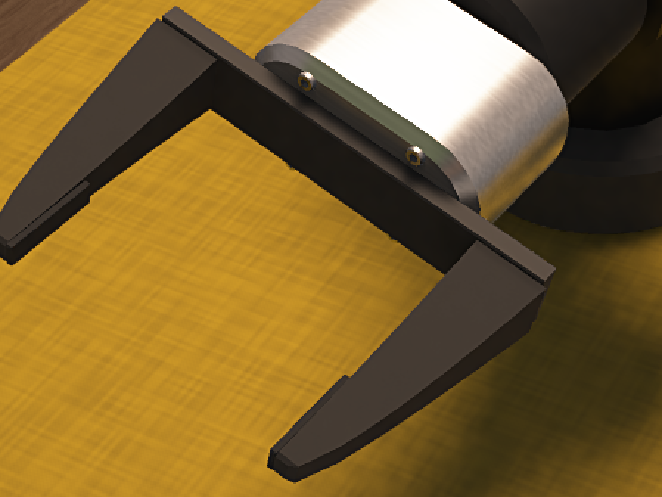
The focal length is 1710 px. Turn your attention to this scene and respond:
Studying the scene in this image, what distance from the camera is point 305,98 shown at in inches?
16.78

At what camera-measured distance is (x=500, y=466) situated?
1.862 feet

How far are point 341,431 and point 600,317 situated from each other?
0.26 m

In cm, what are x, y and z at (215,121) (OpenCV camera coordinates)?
(-4.9, -5.4, 72.5)

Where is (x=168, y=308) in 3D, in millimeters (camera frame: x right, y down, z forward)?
(-60, 22, 635)

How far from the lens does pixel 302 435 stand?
0.38 metres

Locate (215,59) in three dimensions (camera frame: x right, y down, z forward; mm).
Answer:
(-29, -48, 432)

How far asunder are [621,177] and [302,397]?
146 mm

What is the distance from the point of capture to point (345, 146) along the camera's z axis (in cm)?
41.9

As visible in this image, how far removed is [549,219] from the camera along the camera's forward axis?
25.69 inches

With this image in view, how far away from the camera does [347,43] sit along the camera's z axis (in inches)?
16.73

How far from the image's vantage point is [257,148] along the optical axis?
27.92 inches

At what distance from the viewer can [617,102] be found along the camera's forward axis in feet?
2.10

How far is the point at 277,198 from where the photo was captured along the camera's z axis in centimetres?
68.3
